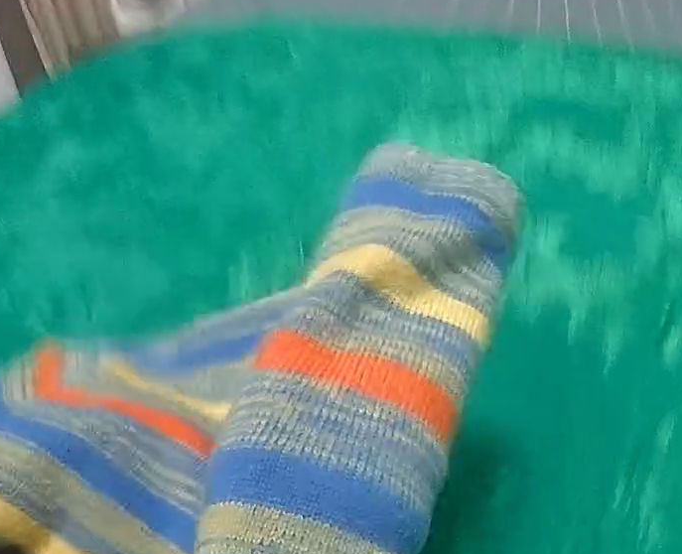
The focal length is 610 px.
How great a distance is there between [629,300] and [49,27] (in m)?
2.12

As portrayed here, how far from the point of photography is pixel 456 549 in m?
0.18

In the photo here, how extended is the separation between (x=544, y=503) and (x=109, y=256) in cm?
29.0

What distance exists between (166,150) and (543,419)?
0.40 metres

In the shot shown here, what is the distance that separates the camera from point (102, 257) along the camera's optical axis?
0.36 meters

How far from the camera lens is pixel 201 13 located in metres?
1.17

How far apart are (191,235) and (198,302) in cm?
7.7

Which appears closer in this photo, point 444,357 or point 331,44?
point 444,357

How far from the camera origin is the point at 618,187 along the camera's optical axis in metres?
0.38

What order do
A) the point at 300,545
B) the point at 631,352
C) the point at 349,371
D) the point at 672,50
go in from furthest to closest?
1. the point at 672,50
2. the point at 631,352
3. the point at 349,371
4. the point at 300,545

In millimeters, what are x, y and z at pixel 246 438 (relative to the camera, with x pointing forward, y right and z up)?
(96, -15, -26)

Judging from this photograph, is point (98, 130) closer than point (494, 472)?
No

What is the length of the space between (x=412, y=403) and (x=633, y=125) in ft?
1.56

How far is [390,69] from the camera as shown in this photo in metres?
0.65

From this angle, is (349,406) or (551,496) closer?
(349,406)

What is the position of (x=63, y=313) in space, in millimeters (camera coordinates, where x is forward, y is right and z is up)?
(318, -155, -15)

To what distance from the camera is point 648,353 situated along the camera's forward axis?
0.25 meters

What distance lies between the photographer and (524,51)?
70.6 cm

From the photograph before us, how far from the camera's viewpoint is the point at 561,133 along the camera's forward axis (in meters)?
0.46

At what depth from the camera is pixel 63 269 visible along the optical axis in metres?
0.36

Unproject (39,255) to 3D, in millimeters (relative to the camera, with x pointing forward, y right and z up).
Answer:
(384, -204, 23)

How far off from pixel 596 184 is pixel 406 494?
348 millimetres

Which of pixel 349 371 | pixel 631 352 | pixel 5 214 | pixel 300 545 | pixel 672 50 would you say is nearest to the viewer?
pixel 300 545
